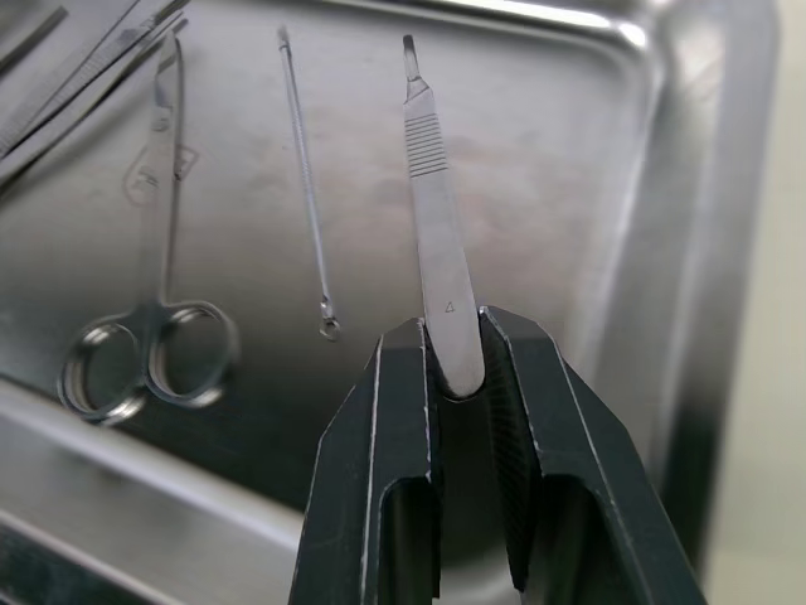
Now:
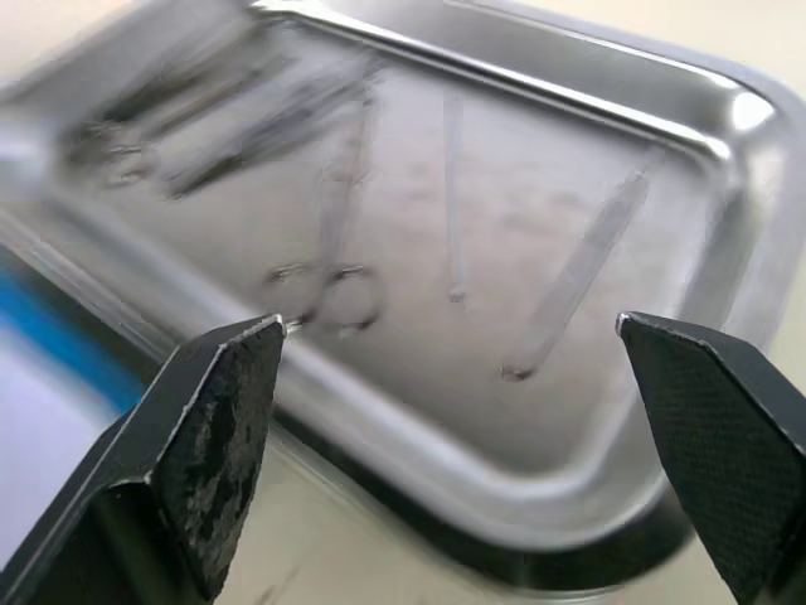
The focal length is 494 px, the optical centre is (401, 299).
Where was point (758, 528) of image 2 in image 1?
on the gripper
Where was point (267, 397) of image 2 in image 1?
on the gripper
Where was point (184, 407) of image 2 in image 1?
on the gripper
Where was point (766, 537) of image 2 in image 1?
on the gripper
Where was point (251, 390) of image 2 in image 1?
on the gripper
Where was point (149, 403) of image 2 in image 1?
on the gripper
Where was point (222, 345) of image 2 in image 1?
on the gripper
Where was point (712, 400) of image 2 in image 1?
on the gripper
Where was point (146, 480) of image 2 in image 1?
on the gripper
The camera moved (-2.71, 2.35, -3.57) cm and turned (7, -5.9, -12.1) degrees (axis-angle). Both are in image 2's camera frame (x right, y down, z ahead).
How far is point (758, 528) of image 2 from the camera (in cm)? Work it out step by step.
Match in image 1: it moves with the camera, so can't triangulate
Depth by eye ≈ 6.3 cm
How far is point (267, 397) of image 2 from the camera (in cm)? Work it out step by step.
Match in image 1: it moves with the camera, so can't triangulate
Depth by eye ≈ 8.9 cm
